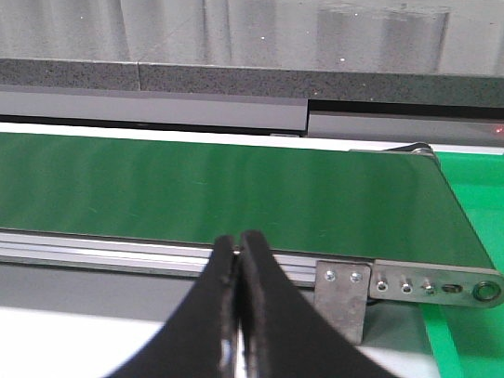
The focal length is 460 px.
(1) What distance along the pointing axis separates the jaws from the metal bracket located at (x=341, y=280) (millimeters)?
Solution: 149
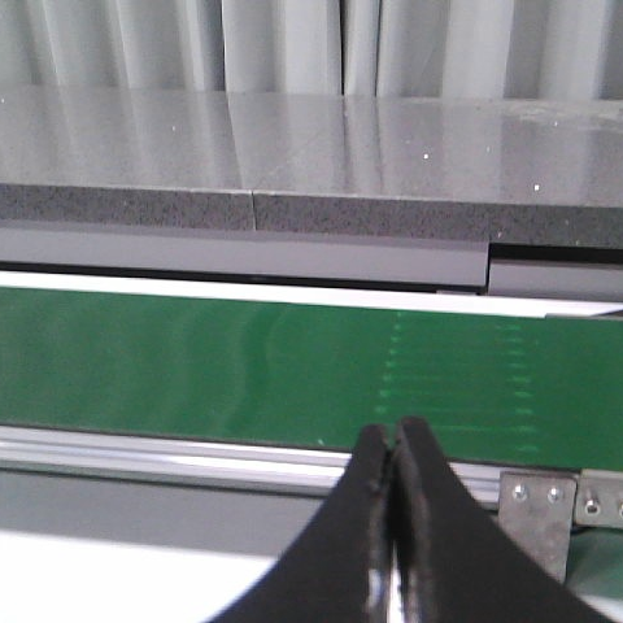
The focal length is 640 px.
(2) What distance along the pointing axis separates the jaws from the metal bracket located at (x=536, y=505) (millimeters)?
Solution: 147
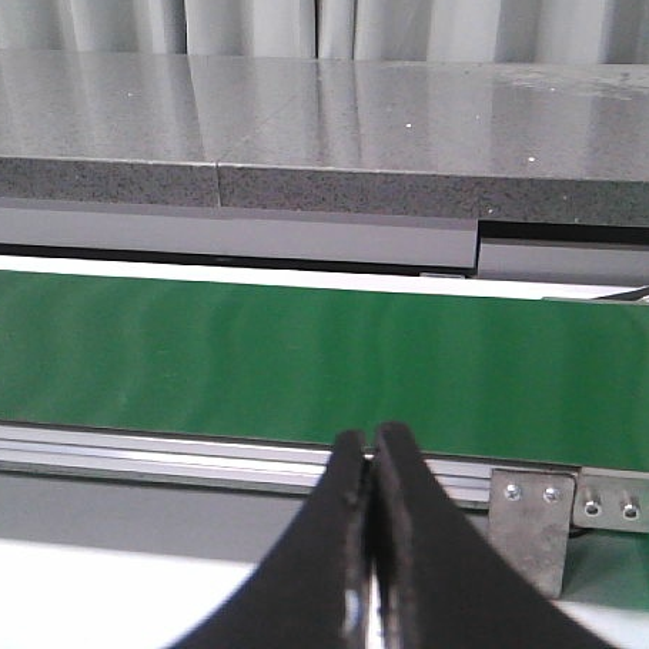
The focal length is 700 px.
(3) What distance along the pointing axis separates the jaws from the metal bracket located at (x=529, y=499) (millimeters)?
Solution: 148
